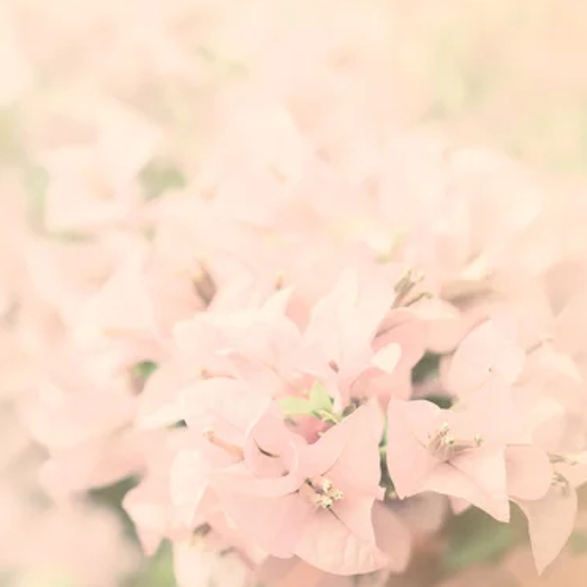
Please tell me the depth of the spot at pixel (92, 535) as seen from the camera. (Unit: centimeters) 48.3
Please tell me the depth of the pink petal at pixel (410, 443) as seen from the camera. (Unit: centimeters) 40.0
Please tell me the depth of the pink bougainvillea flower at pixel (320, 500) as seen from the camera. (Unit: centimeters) 40.3
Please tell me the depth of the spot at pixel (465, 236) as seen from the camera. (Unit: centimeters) 43.4
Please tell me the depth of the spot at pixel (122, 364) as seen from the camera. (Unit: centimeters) 44.7
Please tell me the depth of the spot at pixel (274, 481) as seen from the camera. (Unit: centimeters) 39.8
